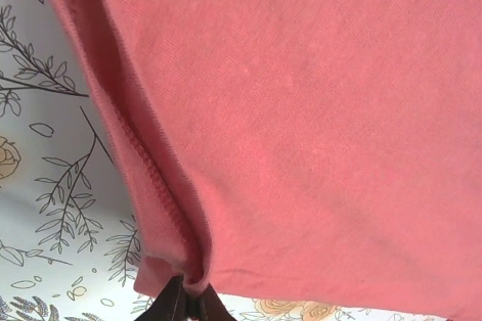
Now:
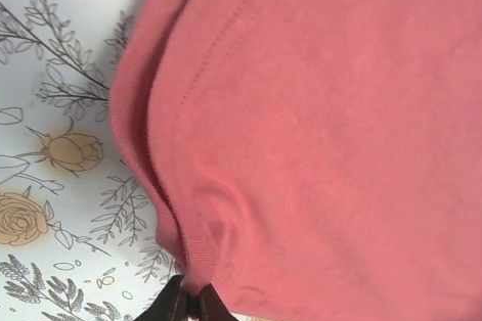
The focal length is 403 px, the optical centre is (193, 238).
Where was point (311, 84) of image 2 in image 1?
[254, 19]
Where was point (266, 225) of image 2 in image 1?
[245, 201]
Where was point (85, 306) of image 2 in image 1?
[64, 320]
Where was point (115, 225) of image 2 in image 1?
[64, 231]
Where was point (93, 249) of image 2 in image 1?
[50, 262]
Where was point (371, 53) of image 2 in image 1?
out of view
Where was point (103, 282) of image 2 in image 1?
[75, 294]
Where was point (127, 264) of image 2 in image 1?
[95, 270]
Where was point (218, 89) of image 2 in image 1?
[134, 49]
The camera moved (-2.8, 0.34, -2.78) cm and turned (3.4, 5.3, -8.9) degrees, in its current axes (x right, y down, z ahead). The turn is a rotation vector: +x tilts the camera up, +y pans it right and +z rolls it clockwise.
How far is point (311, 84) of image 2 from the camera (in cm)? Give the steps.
Same point in image 1: (254, 19)
Lens distortion: small
Corrected for the turn = (254, 19) rotated by (-3.4, -5.3, 8.9) degrees = (245, 60)
Parallax in x = 245 - 311 = -66 px
Pixels from centre = 245 - 193 = 52 px
Depth = (focal length * move right - pixels from centre * move ahead) / parallax = (403 * (-2.8) - 52 * (-2.78)) / (-66) = (-1128.4 - (-144.56)) / (-66) = -983.84 / (-66) = 14.9 cm
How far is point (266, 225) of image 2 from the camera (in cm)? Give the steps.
Same point in image 1: (245, 201)
Lens distortion: small
Corrected for the turn = (245, 201) rotated by (-3.4, -5.3, 8.9) degrees = (211, 231)
Parallax in x = 211 - 266 = -55 px
Pixels from centre = 211 - 193 = 18 px
Depth = (focal length * move right - pixels from centre * move ahead) / parallax = (403 * (-2.8) - 18 * (-2.78)) / (-55) = (-1128.4 - (-50.04)) / (-55) = -1078.36 / (-55) = 19.6 cm
